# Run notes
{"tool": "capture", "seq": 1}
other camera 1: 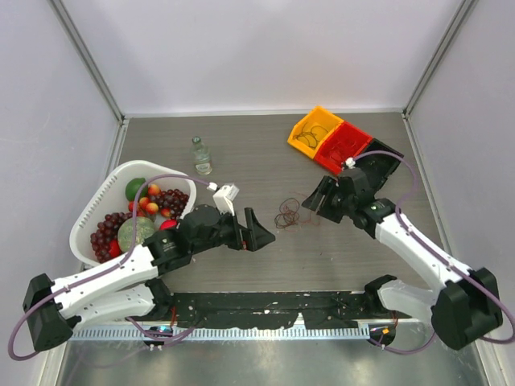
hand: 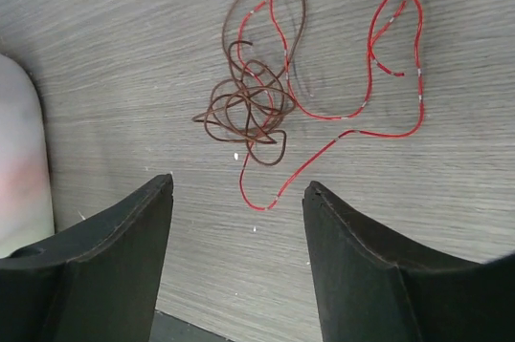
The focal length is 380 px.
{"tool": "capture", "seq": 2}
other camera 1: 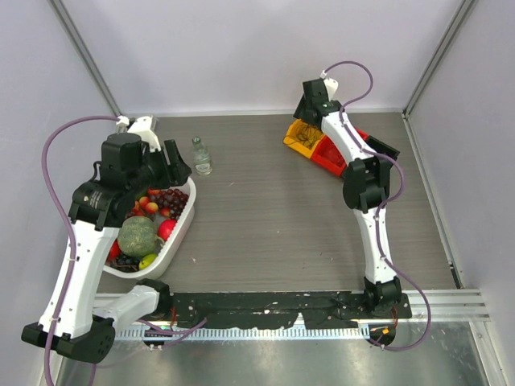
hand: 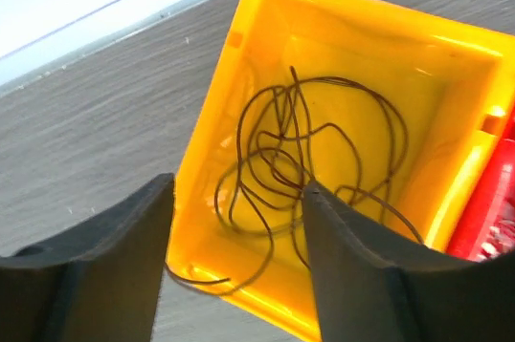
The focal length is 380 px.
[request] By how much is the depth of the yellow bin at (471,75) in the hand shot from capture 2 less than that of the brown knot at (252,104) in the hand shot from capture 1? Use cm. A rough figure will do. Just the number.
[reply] 10
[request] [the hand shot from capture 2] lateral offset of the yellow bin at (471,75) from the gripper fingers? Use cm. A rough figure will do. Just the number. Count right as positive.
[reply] 11
